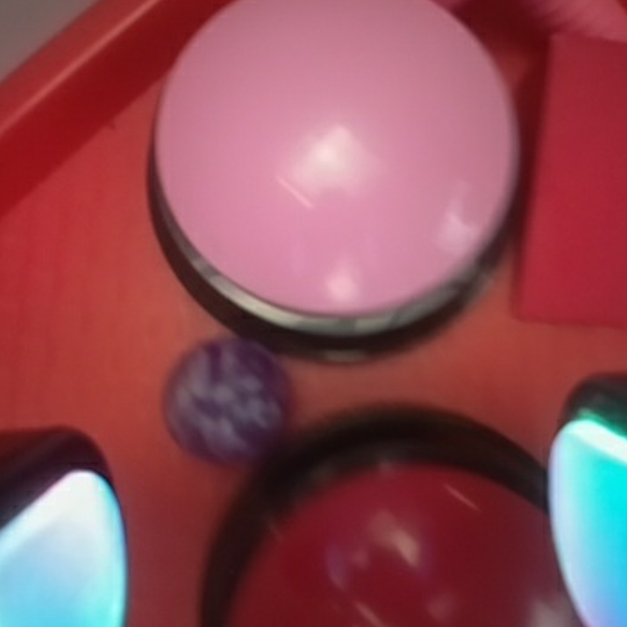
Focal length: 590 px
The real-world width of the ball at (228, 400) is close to 2.7 cm.
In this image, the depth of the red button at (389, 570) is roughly 10.6 cm.
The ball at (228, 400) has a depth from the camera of 12.1 cm.
